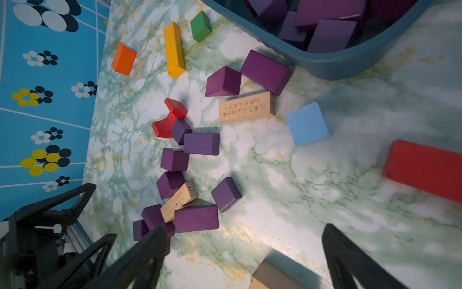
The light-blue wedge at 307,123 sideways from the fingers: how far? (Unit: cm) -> 5.8 centimeters to the right
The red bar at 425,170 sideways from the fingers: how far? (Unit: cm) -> 13.0 centimeters to the right
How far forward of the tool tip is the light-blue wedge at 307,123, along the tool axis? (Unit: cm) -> 7.2 centimeters
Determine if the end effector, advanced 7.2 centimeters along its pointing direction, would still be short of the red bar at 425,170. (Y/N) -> N
